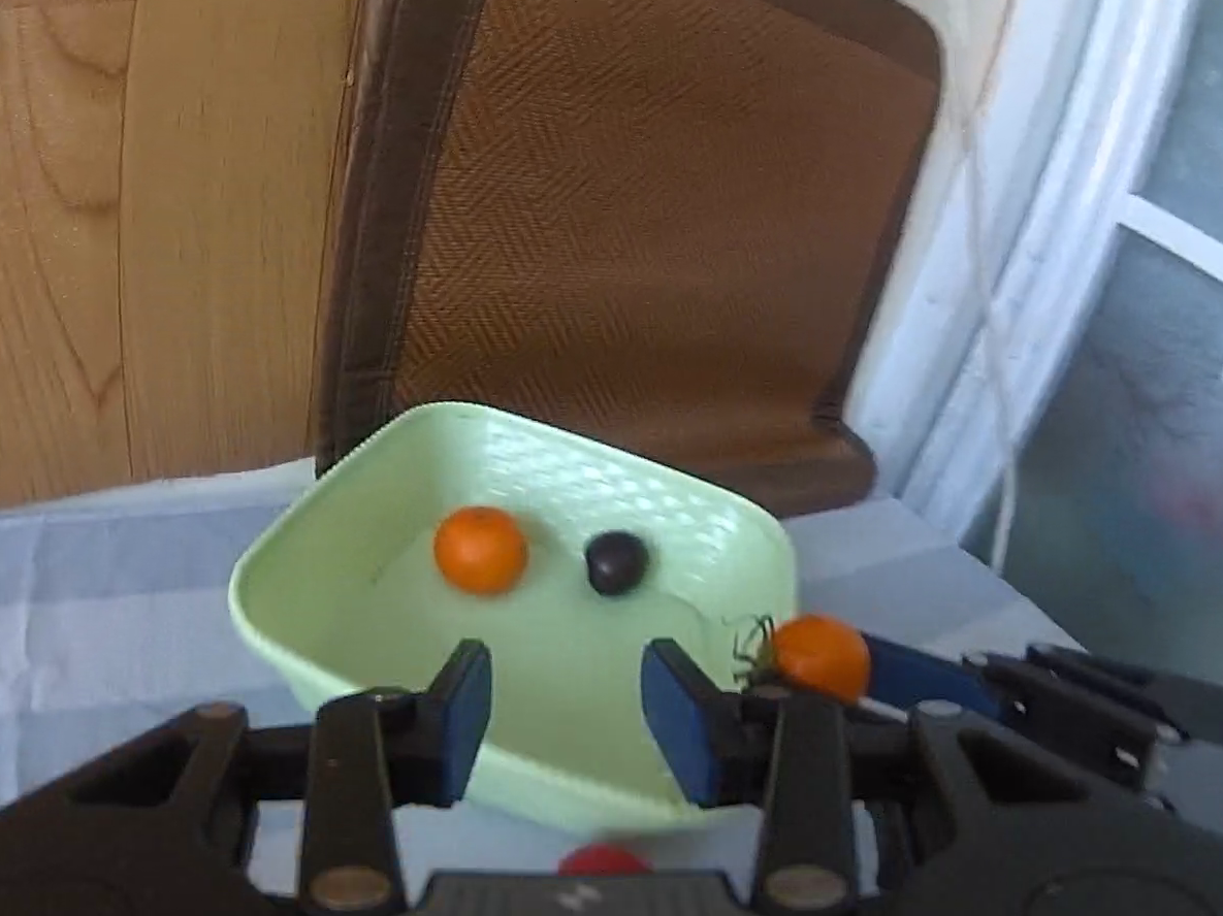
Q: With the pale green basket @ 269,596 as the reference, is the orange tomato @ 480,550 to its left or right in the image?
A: right
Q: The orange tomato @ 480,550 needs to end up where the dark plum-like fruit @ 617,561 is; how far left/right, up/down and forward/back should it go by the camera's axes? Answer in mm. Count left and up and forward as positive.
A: (-54, -6, 20)
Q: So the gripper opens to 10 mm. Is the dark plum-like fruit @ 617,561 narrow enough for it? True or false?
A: false
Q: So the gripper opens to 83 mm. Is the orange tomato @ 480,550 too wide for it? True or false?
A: false
